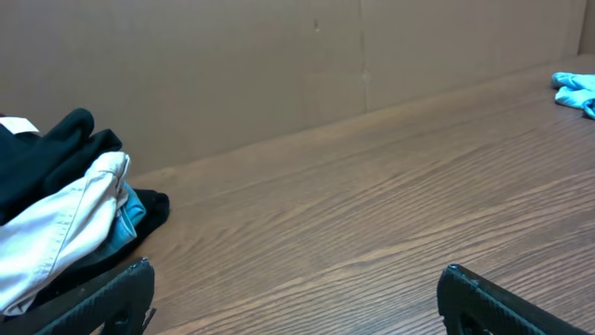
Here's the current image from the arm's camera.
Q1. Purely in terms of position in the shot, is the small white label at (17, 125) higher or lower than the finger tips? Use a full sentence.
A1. The small white label at (17, 125) is higher in the shot.

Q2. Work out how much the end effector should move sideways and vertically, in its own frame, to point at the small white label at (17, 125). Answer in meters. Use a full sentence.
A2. Aligning the claw with the small white label at (17, 125) in the end effector's frame takes 0.321 meters left and 0.034 meters down.

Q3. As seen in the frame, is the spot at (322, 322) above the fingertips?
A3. No.

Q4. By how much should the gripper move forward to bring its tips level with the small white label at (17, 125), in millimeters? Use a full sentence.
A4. The gripper's remaining advance to be level with the small white label at (17, 125) is 255 millimeters.

